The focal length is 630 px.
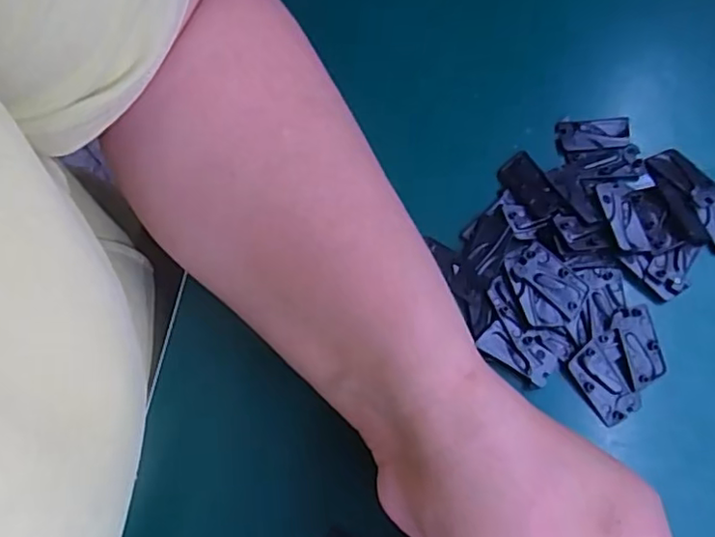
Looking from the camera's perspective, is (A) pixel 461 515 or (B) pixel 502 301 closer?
(A) pixel 461 515

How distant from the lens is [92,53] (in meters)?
0.19

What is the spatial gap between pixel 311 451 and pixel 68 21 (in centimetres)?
19.0

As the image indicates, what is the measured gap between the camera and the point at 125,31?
190 mm

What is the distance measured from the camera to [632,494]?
0.20 meters

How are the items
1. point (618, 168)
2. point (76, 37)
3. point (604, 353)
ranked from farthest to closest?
point (618, 168), point (604, 353), point (76, 37)

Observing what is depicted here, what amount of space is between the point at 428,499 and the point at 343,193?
0.346 ft

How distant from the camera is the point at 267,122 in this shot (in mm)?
231

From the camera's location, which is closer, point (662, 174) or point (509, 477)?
point (509, 477)

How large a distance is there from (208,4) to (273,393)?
0.541 ft

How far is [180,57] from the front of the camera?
230 millimetres

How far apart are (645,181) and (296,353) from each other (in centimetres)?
18.7

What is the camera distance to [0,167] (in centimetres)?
14.6

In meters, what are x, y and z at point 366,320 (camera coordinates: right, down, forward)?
(0.003, 0.017, 0.208)

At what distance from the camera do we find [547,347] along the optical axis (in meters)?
0.27

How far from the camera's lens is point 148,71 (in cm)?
20.7

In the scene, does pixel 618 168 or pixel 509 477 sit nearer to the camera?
pixel 509 477

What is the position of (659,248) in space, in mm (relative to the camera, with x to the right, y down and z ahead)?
(135, -9, 280)

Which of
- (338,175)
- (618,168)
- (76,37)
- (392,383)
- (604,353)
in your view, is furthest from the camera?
(618,168)

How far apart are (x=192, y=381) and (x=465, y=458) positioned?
14.4cm

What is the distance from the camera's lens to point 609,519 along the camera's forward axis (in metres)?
0.19

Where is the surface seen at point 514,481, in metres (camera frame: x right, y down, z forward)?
(0.046, 0.062, 0.183)

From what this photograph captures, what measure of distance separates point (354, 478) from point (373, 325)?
9.5cm
